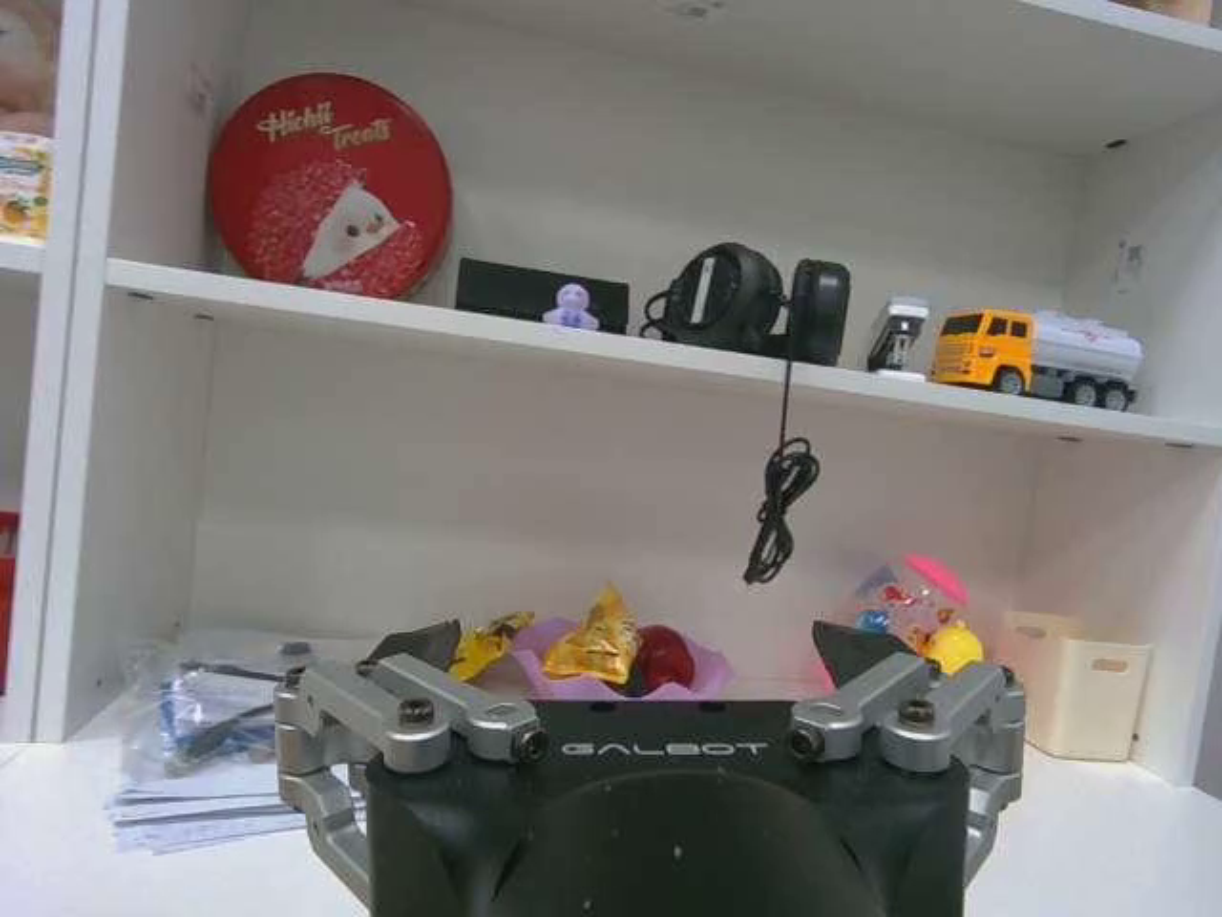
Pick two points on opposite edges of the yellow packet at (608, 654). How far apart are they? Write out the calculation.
Real size: about 5.6 cm
Opposite edges: (579, 629), (629, 673)
Size in the image = sqrt((629 - 579)^2 + (673 - 629)^2) = 67 px
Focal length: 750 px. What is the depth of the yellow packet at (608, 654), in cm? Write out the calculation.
Distance from the camera = focal length * real size / size in the image = 750 * 5.6 / 67 = 62.7 cm
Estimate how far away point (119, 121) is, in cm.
48.2
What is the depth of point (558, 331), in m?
0.54
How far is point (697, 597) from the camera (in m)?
0.82
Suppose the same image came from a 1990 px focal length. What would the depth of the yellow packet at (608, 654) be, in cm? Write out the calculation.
Distance from the camera = focal length * real size / size in the image = 1990 * 5.6 / 67 = 166.3 cm
